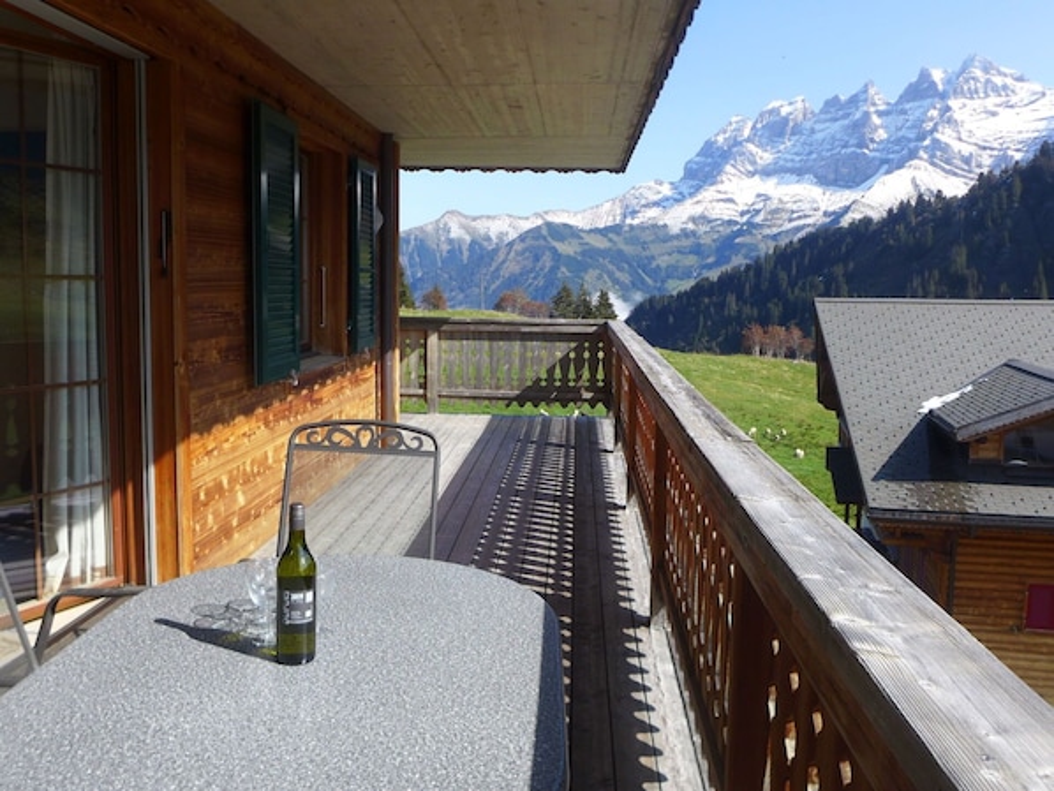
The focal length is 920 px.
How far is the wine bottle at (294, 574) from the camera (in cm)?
150.0
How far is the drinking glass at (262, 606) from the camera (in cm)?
166.8
